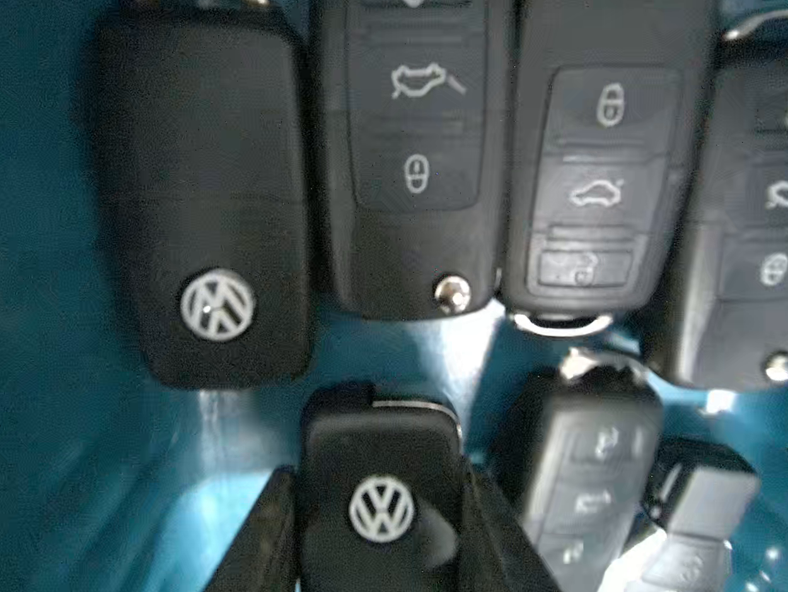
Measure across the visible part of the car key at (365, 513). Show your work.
Real size: about 3.0 cm
Edges: (298, 513), (459, 513)
Size in the image = 459 - 298 = 161 px
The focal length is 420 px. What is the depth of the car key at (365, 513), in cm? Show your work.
Distance = focal length * real size / size in the image = 420 * 3.0 / 161 = 7.8 cm
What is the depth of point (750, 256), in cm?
7.6
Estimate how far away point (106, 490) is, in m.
0.081
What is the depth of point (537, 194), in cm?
7.3
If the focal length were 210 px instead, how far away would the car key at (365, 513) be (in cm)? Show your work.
Distance = focal length * real size / size in the image = 210 * 3.0 / 161 = 3.9 cm
